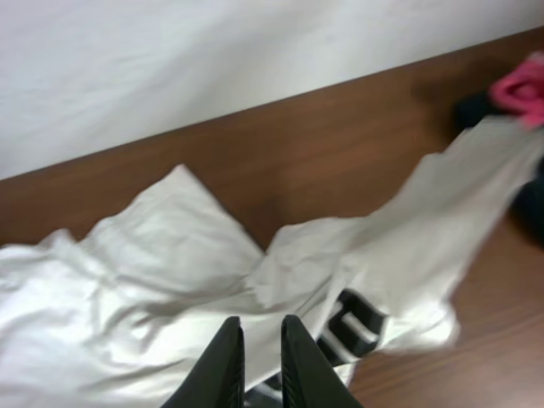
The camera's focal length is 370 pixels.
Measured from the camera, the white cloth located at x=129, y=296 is 0.44 meters away.
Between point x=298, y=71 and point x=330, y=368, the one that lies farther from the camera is point x=298, y=71.
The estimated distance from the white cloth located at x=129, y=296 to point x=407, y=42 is 0.54 meters.
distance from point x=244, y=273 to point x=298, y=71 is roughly 0.30 meters
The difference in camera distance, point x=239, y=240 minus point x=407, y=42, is -0.10 meters.
